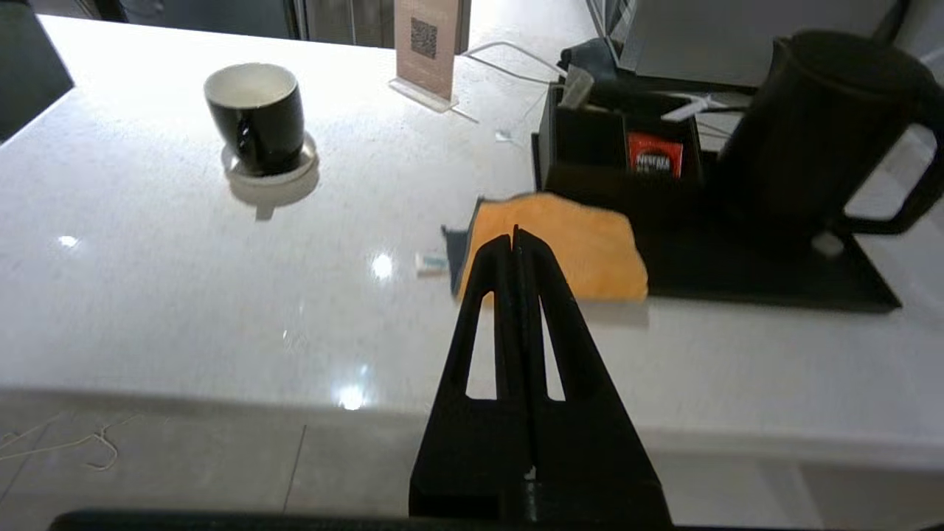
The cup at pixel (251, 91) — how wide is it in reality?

~8.4cm

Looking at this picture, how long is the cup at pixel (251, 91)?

~11.9cm

